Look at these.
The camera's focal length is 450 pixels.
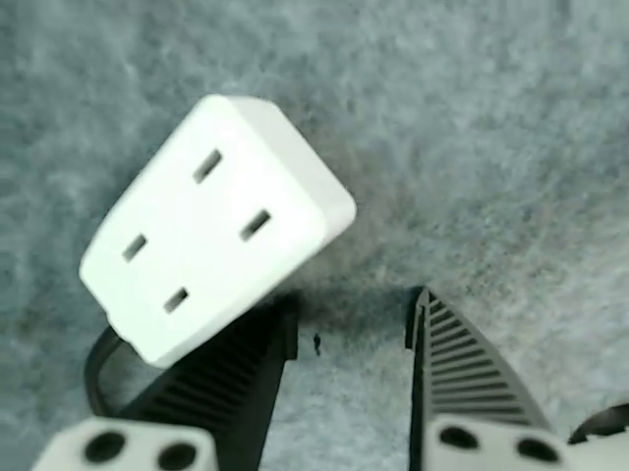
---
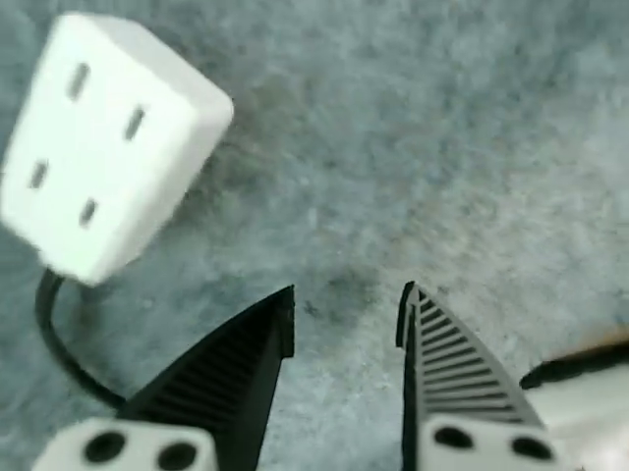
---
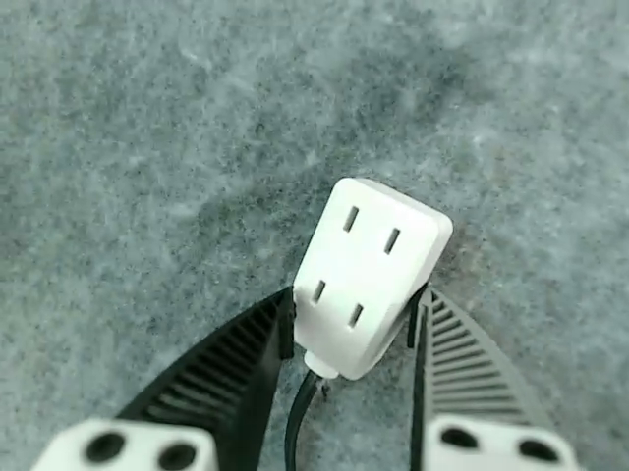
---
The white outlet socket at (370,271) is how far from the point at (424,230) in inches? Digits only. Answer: 0.7
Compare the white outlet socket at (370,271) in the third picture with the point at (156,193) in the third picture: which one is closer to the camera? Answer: white outlet socket at (370,271) in the third picture
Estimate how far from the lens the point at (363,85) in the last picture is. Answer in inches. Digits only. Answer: 5.3
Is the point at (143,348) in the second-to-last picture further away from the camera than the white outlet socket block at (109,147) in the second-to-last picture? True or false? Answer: True.
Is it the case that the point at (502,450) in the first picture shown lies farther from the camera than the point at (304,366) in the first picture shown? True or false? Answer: False.
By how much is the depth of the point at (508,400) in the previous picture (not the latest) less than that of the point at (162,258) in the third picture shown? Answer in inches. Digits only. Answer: 3.1
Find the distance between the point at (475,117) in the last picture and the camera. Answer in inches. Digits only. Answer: 4.9
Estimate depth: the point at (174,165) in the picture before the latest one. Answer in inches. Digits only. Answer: 4.1
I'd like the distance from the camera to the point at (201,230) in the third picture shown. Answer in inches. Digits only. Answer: 6.2
